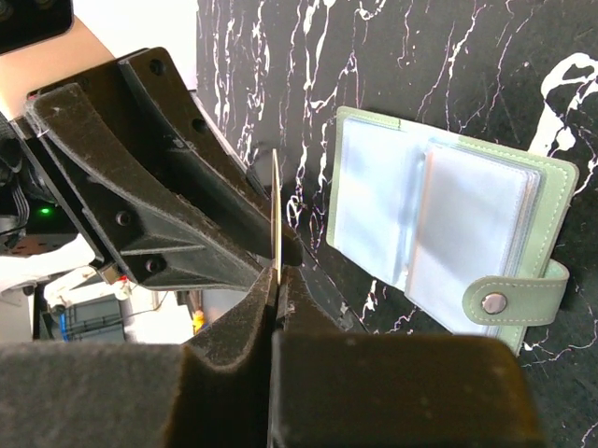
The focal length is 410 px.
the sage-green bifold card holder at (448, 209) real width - 98 millimetres
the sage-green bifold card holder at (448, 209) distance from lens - 204 millimetres
